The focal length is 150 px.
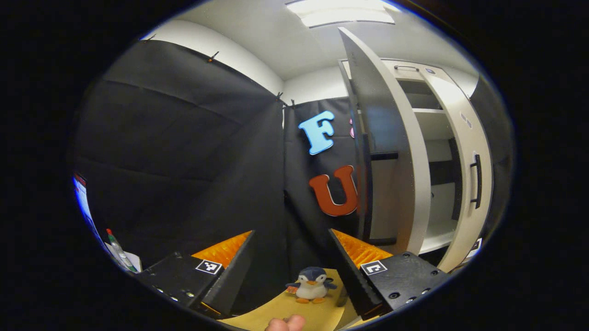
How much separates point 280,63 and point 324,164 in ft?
5.597

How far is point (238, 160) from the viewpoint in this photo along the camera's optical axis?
2.339ft

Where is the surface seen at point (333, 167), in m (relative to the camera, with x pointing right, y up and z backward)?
(0.252, 0.010, -1.023)

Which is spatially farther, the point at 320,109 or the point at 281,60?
the point at 281,60

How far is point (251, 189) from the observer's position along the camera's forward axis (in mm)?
771

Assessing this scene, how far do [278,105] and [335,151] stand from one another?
24.35 inches

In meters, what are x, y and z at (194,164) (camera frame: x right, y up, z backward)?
(-0.419, 0.018, -0.500)

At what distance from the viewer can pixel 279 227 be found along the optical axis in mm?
954

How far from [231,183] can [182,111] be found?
0.446 metres

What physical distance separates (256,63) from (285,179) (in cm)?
162.0

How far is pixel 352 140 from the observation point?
1.005 meters

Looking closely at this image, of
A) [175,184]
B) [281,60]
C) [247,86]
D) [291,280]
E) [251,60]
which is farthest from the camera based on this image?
[281,60]

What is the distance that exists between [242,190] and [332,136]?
0.752 m

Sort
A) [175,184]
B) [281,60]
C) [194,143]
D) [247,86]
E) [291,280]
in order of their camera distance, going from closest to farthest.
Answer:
[175,184], [194,143], [247,86], [291,280], [281,60]

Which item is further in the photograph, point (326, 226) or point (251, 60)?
point (251, 60)

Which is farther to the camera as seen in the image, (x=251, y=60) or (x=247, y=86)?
(x=251, y=60)

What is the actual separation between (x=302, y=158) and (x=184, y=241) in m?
0.953

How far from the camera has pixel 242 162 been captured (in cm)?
73.2

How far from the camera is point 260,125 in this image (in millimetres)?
888

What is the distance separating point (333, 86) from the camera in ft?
5.113

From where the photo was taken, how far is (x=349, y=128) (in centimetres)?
102.3

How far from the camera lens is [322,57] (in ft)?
4.670

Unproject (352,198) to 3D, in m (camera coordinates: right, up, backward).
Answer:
(0.359, -0.225, -0.920)
